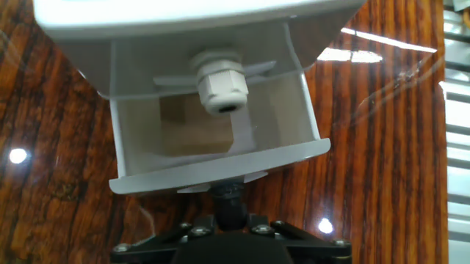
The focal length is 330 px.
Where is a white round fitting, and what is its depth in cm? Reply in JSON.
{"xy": [222, 88], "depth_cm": 19.4}
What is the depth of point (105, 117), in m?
0.341
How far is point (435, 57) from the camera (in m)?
0.400
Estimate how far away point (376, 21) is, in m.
0.402
